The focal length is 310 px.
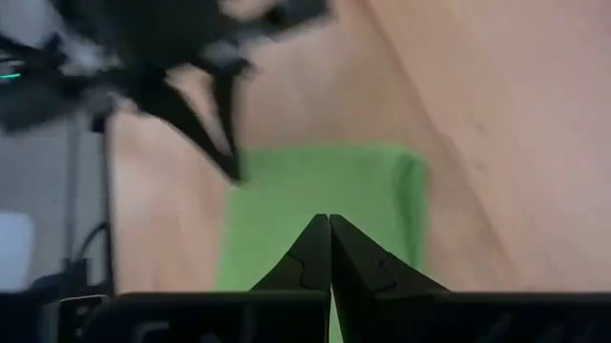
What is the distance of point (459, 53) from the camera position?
19.4 cm

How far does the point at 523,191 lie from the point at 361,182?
90 mm

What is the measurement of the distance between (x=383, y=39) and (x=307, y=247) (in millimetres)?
194

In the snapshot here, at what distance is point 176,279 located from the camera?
274mm

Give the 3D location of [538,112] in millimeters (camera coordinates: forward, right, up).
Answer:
(166, 127, 33)

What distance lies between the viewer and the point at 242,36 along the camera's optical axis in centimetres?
16.8

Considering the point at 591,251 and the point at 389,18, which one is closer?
the point at 591,251

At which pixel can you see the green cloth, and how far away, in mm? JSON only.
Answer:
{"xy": [315, 191], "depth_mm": 223}

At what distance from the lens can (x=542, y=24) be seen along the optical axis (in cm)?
17.5

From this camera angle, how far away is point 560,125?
16.0 cm

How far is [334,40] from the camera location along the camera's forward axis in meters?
0.245

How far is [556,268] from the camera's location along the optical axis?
0.489 feet

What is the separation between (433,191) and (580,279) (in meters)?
0.077

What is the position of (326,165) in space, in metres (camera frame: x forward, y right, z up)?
(0.224, 0.016, 0.006)

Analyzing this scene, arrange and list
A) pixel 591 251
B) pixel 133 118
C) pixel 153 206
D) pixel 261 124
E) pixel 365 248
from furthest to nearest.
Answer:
pixel 133 118, pixel 153 206, pixel 261 124, pixel 591 251, pixel 365 248

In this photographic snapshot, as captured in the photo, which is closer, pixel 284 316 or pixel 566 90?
pixel 284 316

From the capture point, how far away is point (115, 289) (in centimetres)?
31.4

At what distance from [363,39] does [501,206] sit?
14.9cm
